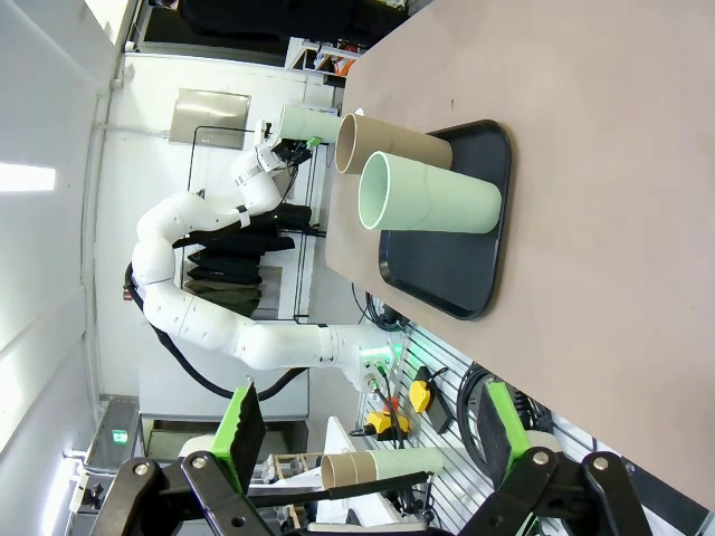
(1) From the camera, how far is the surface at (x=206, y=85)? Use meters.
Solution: Measured from the camera, the surface at (x=206, y=85) is 3.707m away.
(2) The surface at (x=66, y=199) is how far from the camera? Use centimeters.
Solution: In camera coordinates, the surface at (x=66, y=199) has a depth of 280.3cm.
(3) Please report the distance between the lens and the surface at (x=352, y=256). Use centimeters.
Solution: Along the camera's viewing axis, the surface at (x=352, y=256) is 95.4cm out.
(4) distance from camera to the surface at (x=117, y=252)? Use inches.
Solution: The camera is separated from the surface at (x=117, y=252) by 144.9in.
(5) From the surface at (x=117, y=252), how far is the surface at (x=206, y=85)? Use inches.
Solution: The surface at (x=117, y=252) and the surface at (x=206, y=85) sit about 77.7in from each other.
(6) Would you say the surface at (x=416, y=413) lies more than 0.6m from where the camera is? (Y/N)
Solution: Y
